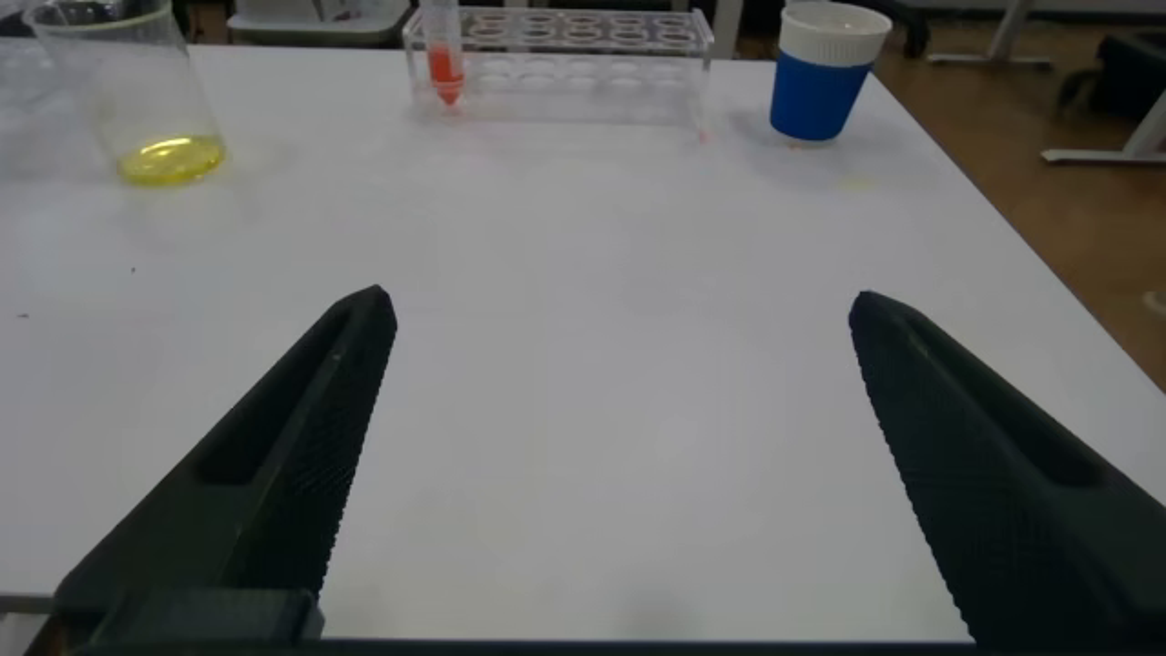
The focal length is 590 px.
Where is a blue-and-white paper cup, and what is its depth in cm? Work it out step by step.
Location: (831, 39)
Edges: (776, 66), (864, 77)
Size in pixels = sqrt((864 - 776)^2 + (77 - 66)^2) = 89 px
Real size: about 6.5 cm
Distance = focal length * real size / size in pixels = 590 * 6.5 / 89 = 43.1 cm
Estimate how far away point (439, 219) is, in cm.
39.9
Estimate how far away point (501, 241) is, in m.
0.382
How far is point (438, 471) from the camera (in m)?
0.260
